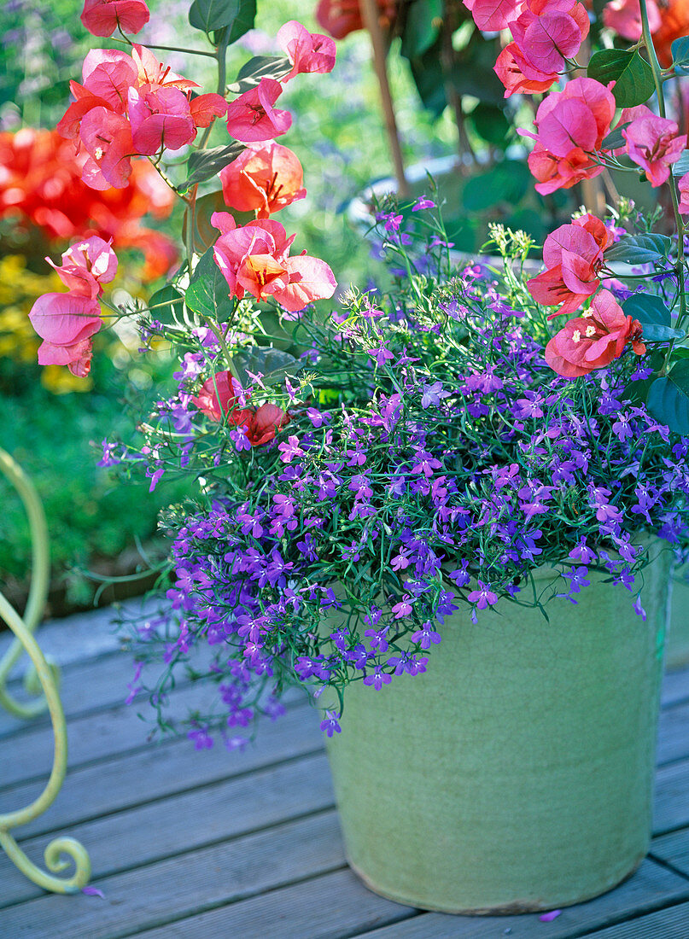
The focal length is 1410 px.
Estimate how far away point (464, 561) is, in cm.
121.6
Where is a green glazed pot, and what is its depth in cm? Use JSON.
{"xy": [510, 756], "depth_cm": 132.3}
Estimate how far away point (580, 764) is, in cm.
133.7
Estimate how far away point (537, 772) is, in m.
1.328
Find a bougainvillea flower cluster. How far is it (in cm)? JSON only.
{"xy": [131, 112], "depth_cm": 116.5}
